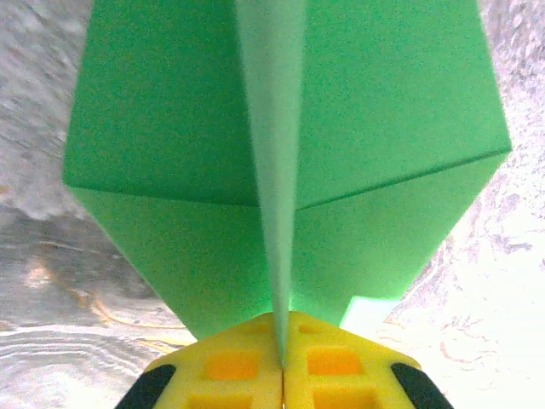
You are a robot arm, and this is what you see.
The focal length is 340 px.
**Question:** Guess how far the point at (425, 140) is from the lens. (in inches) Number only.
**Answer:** 2.8

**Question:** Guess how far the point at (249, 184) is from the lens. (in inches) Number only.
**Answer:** 2.8

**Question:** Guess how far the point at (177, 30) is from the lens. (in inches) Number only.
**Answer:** 2.5

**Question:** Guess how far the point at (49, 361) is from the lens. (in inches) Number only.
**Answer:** 3.5

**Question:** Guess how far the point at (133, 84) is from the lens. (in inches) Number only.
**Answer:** 2.6

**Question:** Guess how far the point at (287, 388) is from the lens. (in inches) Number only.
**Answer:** 2.2

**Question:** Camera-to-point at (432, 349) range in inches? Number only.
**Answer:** 6.7

